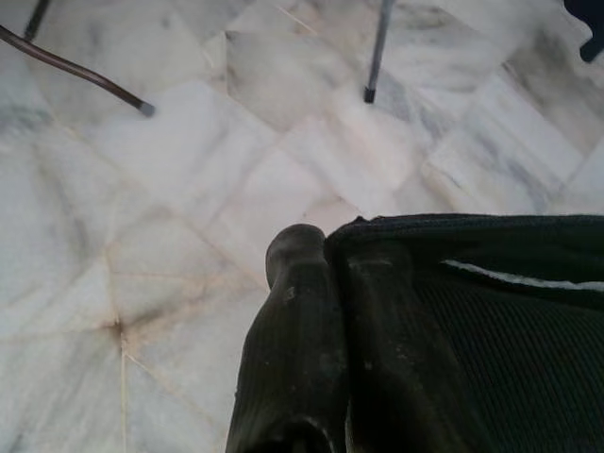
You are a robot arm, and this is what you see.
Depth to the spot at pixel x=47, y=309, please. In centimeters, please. 66.7 cm
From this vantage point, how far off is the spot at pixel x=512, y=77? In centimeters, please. 99.4 cm
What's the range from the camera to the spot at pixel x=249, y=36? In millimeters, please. 950 mm
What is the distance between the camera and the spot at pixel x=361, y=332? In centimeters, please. 6.2 cm
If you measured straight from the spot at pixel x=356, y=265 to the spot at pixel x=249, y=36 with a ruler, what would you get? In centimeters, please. 100.4 cm
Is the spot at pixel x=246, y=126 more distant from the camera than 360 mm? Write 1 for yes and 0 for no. 1
